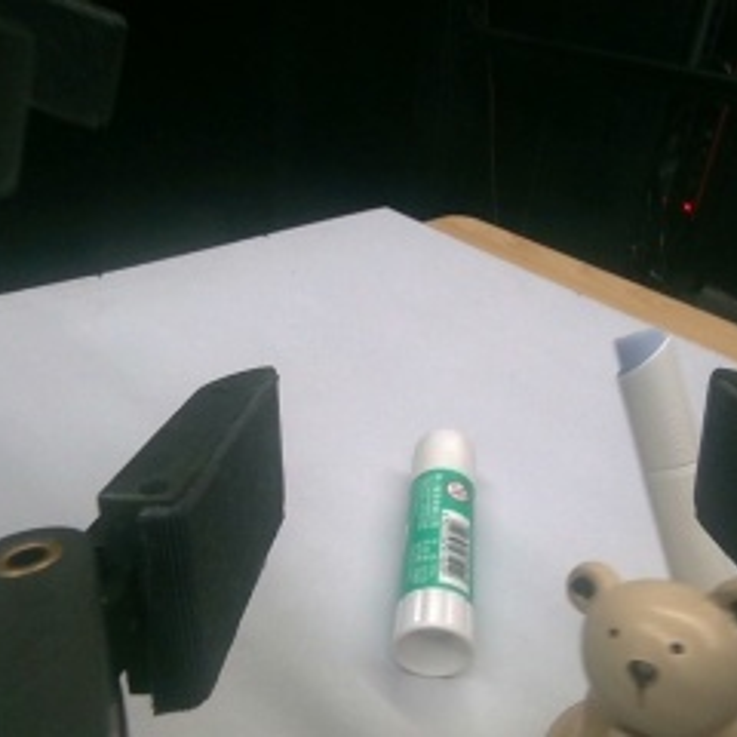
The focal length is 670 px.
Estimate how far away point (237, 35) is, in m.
1.133
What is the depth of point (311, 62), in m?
1.248
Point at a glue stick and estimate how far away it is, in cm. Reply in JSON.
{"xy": [434, 612], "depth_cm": 19.9}
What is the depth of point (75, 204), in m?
1.060
